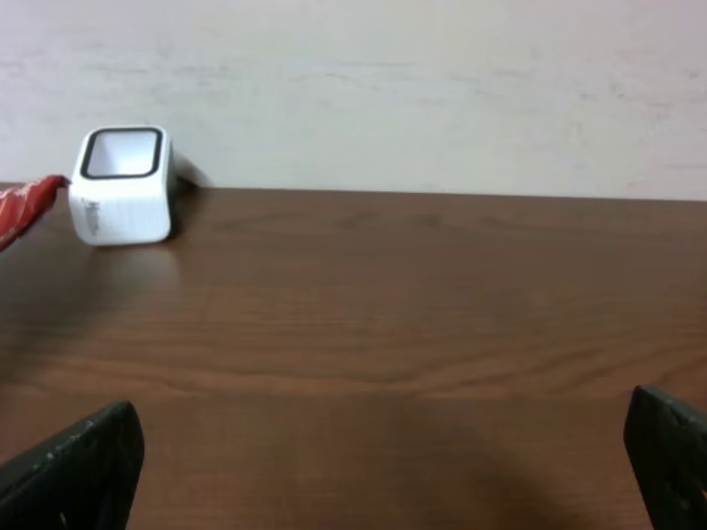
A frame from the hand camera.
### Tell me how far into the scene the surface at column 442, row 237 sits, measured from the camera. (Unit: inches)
about 20.0 in

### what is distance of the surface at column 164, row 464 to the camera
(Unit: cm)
about 27.4 cm

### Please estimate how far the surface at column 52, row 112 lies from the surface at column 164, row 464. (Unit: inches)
about 19.4 in

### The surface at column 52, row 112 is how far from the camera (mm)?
about 579 mm

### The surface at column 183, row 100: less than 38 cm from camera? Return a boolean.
false

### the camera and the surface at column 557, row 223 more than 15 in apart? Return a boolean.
true

